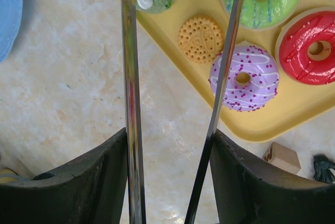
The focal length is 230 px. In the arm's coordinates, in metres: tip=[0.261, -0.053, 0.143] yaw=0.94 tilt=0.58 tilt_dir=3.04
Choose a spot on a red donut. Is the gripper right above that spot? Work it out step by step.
Red donut: pixel (320, 47)
Spot straight below the gripper: (205, 78)
Error right in the picture ≈ 0.107 m
Error up in the picture ≈ 0.041 m
Picture right, in the arm's axes = (cos(yaw), sin(yaw)) = (cos(0.94), sin(0.94)) = (0.590, 0.808)
Picture up, in the arm's axes = (-sin(yaw), cos(yaw)) = (-0.808, 0.590)
Move = error right · picture right + error up · picture up = 0.107 · (0.590, 0.808) + 0.041 · (-0.808, 0.590) = (0.030, 0.111) m
Goal = tip + move = (0.261, -0.053) + (0.030, 0.111) = (0.291, 0.058) m
Length of the move = √(0.030² + 0.111²) = 0.115 m
Lined up (within 0.02 m)? 0.115 ≥ 0.02, so no
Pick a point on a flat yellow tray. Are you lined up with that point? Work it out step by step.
Flat yellow tray: pixel (288, 108)
Spot straight below the gripper: (205, 78)
Error right in the picture ≈ 0.093 m
Error up in the picture ≈ -0.026 m
Picture right, in the arm's axes = (cos(yaw), sin(yaw)) = (cos(0.94), sin(0.94)) = (0.590, 0.808)
Picture up, in the arm's axes = (-sin(yaw), cos(yaw)) = (-0.808, 0.590)
Move = error right · picture right + error up · picture up = 0.093 · (0.590, 0.808) + (-0.026) · (-0.808, 0.590) = (0.076, 0.060) m
Goal = tip + move = (0.261, -0.053) + (0.076, 0.060) = (0.337, 0.007) m
Length of the move = √(0.076² + 0.060²) = 0.097 m
Lined up (within 0.02 m)? 0.097 ≥ 0.02, so no
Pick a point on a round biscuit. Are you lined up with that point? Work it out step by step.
Round biscuit: pixel (200, 37)
Spot straight below the gripper: (205, 78)
Error right in the picture ≈ -0.005 m
Error up in the picture ≈ 0.046 m
Picture right, in the arm's axes = (cos(yaw), sin(yaw)) = (cos(0.94), sin(0.94)) = (0.590, 0.808)
Picture up, in the arm's axes = (-sin(yaw), cos(yaw)) = (-0.808, 0.590)
Move = error right · picture right + error up · picture up = -0.005 · (0.590, 0.808) + 0.046 · (-0.808, 0.590) = (-0.040, 0.023) m
Goal = tip + move = (0.261, -0.053) + (-0.040, 0.023) = (0.221, -0.030) m
Length of the move = √((-0.040)² + 0.023²) = 0.046 m
Lined up (within 0.02 m)? 0.046 ≥ 0.02, so no
